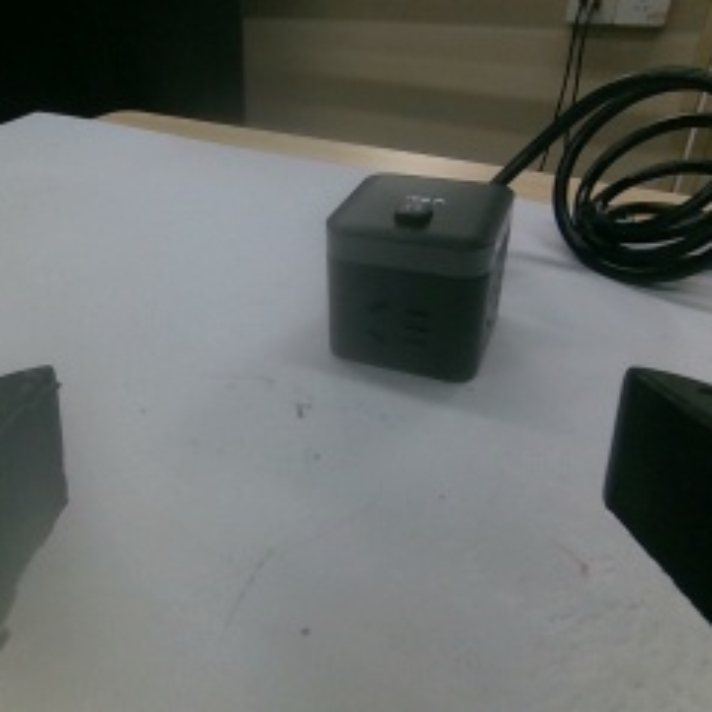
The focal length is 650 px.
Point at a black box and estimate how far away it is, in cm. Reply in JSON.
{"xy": [416, 229], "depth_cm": 22.0}
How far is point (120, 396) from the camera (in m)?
0.249
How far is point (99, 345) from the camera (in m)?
0.280
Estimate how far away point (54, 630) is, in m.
0.170
